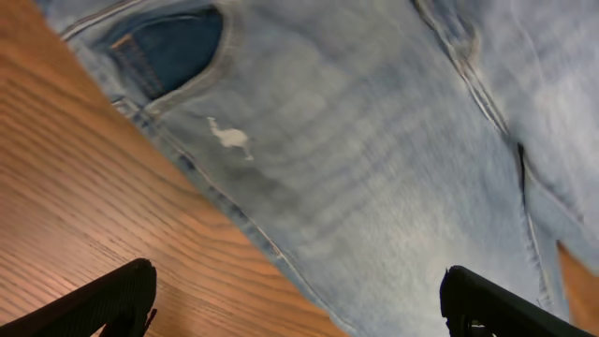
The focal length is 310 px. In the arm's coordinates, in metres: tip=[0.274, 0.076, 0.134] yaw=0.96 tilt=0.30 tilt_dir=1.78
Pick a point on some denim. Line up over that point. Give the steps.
Denim: pixel (379, 126)
Going straight down, the gripper lands at: (260, 169)
Gap right in the picture ≈ 0.095 m
Gap up in the picture ≈ 0.032 m
Picture right, in the arm's axes = (cos(yaw), sin(yaw)) = (cos(0.96), sin(0.96)) = (0.574, 0.819)
Picture up, in the arm's axes = (-sin(yaw), cos(yaw)) = (-0.819, 0.574)
Move = gap right · picture right + gap up · picture up = 0.095 · (0.574, 0.819) + 0.032 · (-0.819, 0.574) = (0.028, 0.096) m
Target = tip + move = (0.274, 0.076) + (0.028, 0.096) = (0.302, 0.172) m
Distance to move = √(0.028² + 0.096²) = 0.100 m
Lined up before moving (within 0.02 m)? 0.100 ≥ 0.02, so no
